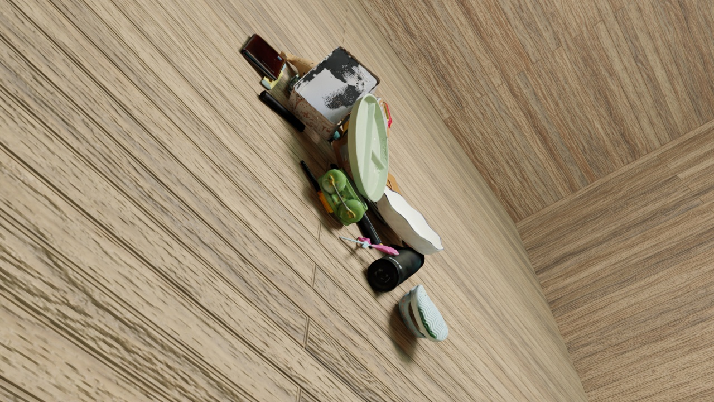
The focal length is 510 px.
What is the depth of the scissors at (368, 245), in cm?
105.3
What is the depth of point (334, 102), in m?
1.099
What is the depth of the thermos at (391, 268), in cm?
113.1
